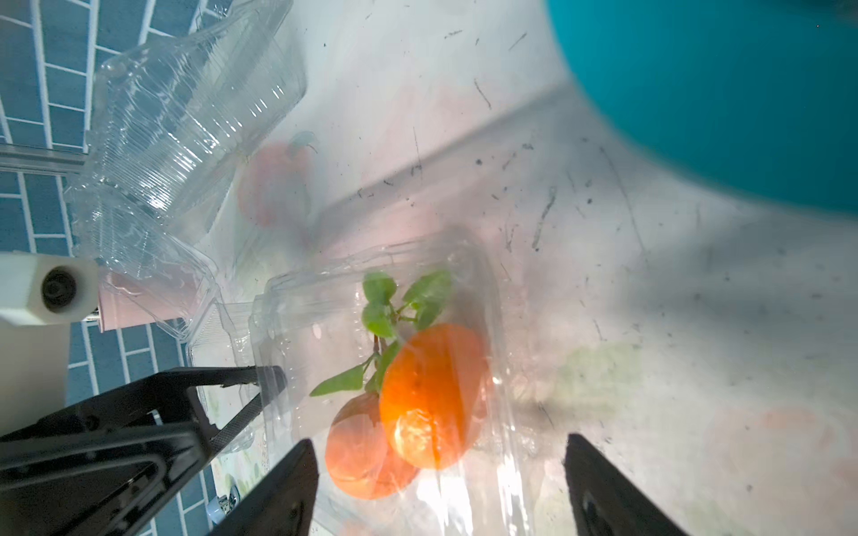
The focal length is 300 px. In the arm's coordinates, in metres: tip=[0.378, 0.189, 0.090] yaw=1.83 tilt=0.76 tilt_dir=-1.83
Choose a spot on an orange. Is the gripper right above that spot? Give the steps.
Orange: at (436, 386)
Where the gripper would land: (532, 369)
Gap right in the image ≈ -0.025 m
Gap up in the image ≈ 0.000 m
Image right, in the arm's axes = (cos(yaw), sin(yaw)) = (cos(1.83), sin(1.83)) = (-0.256, 0.967)
Image up, in the arm's axes = (-sin(yaw), cos(yaw)) = (-0.967, -0.256)
Move = gap right · image right + gap up · image up = -0.025 · (-0.256, 0.967) + 0.000 · (-0.967, -0.256) = (0.006, -0.024) m
Goal = tip + move = (0.378, 0.189) + (0.006, -0.024) = (0.384, 0.165) m
Distance to move = √(0.006² + (-0.024)²) = 0.025 m
Lined up (within 0.02 m)? 0.025 ≥ 0.02, so no
